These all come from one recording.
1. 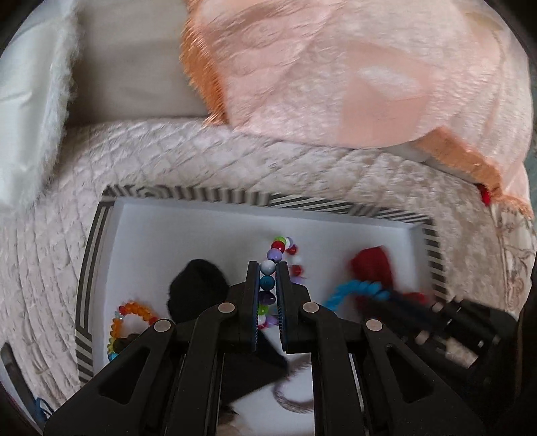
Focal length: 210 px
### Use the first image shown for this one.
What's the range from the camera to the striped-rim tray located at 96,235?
5.1 in

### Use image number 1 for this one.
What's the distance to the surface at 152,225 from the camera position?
6.6 in

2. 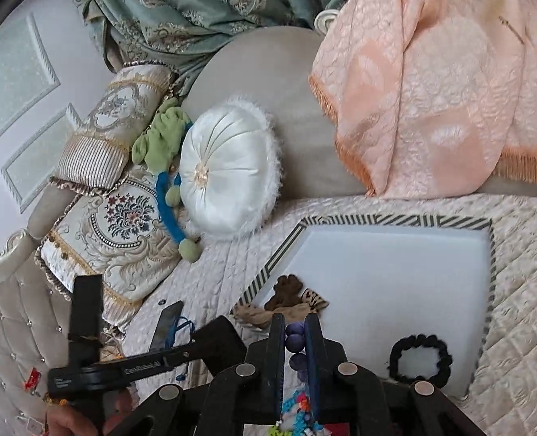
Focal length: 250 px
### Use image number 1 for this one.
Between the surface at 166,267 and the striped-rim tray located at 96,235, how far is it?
2.7 in

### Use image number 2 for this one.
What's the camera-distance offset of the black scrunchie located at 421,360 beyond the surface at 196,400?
4.6 in

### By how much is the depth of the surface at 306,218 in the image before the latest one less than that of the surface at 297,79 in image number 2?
12.2 in

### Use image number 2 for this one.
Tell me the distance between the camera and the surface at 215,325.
9.8 in

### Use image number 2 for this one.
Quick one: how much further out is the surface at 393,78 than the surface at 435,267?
2.9 in

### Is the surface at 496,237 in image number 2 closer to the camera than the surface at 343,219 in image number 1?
no

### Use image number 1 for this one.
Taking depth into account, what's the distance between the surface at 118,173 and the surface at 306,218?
8.5 in

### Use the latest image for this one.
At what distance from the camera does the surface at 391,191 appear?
17.2 in

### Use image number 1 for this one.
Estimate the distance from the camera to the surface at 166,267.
6.1 in

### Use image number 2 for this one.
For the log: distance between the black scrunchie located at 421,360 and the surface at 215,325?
8.7 in

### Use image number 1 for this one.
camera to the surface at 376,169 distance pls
9.7 in

